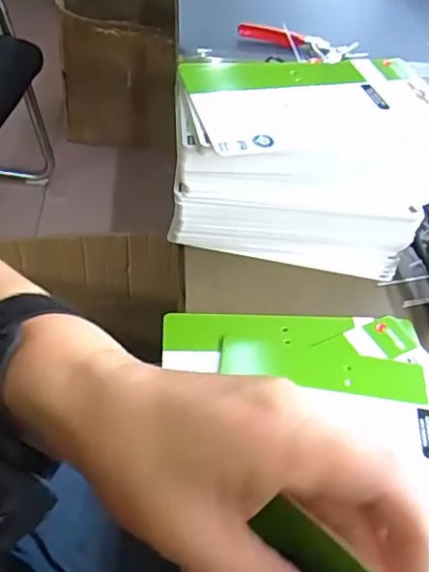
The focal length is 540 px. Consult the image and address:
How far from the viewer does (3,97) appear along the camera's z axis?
1242 mm

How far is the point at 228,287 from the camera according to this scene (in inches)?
16.81

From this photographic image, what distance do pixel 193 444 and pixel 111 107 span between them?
1.565 m

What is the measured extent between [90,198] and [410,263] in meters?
1.402

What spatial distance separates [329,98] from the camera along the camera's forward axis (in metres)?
0.381

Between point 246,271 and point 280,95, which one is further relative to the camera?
point 246,271

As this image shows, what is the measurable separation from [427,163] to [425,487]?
8.26 inches

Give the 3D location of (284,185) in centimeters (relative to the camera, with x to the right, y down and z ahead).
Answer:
(4.9, -7.0, 37.8)

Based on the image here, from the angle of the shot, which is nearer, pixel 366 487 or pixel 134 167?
pixel 366 487

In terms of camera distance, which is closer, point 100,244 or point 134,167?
point 100,244

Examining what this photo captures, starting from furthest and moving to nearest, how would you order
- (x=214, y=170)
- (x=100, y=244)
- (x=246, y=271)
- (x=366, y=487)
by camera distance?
(x=100, y=244), (x=246, y=271), (x=214, y=170), (x=366, y=487)

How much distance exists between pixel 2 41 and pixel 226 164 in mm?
1076

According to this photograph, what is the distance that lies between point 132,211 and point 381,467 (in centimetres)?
160.1

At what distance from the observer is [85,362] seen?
0.661 ft

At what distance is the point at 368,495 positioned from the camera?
16.5 centimetres

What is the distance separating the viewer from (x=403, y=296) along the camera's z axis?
420mm

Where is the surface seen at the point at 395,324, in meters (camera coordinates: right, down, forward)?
(0.131, 0.027, 0.393)

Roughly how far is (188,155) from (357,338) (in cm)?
17.1

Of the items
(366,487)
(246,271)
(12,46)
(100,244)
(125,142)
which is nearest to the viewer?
(366,487)

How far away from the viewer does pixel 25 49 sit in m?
1.213

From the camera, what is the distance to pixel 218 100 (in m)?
0.362

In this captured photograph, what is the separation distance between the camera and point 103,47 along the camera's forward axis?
148.9 cm

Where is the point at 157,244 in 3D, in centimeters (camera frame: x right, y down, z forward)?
(-8.7, -6.4, 84.2)
